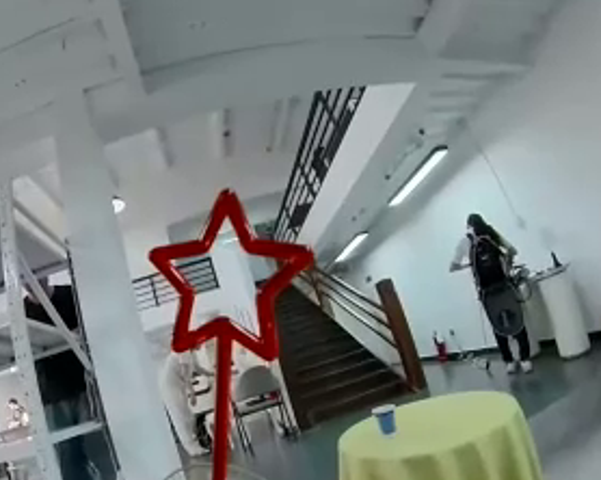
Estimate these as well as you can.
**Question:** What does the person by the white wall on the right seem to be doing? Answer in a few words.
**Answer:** Standing with a backpack on

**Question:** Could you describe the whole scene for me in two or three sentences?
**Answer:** This is a tilted view of a large indoor space with white walls, a dark staircase and black railings. A red star outline on a stick stands out in front, near a round table with a yellow-green tablecloth and a blue cup on it. On the right, a person wearing a dark backpack stands near the wall.

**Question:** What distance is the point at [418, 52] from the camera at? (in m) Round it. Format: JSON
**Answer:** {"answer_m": 2.3}

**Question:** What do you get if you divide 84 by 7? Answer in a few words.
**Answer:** Twelve

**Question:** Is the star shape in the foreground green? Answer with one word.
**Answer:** No

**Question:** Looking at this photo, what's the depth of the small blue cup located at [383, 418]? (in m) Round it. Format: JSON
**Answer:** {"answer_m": 0.9}

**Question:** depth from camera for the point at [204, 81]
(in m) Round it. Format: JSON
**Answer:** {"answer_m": 1.8}

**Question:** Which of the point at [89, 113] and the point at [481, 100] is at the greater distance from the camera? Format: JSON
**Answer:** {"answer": "point at [481, 100]"}

